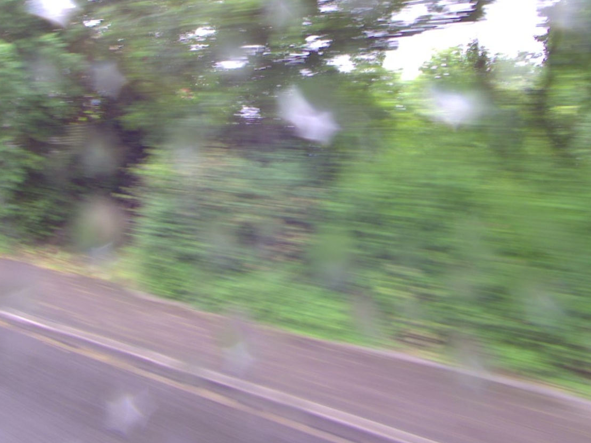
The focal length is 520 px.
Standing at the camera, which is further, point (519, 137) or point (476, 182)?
point (519, 137)

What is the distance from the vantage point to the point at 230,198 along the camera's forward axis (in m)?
6.81

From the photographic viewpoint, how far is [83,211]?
12.7 meters

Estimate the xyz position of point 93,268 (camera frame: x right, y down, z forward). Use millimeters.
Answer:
(-3580, 794, 9152)

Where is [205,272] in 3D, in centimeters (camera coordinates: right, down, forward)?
(-124, 66, 712)

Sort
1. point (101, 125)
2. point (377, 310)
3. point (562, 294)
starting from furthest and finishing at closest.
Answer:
1. point (101, 125)
2. point (377, 310)
3. point (562, 294)

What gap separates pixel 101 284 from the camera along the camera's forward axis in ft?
25.5

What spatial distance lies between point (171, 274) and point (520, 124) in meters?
5.31

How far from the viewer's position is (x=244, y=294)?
690cm

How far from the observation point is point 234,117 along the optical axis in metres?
8.37

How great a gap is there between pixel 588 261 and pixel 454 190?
141cm

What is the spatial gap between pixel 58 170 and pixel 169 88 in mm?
3513

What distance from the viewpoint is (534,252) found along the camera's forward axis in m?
5.38

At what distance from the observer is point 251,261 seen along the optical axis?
22.6 ft

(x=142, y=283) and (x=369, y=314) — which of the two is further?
(x=142, y=283)

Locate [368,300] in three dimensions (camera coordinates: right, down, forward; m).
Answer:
(0.90, 0.95, 6.62)

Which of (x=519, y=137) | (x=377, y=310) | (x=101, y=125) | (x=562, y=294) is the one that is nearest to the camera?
(x=562, y=294)

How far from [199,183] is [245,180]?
0.64 meters

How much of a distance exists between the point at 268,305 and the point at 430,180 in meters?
2.50

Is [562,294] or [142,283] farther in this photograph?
[142,283]

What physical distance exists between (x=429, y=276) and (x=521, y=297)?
0.94 m

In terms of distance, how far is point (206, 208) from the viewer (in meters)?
7.13

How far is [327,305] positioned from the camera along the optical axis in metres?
6.52
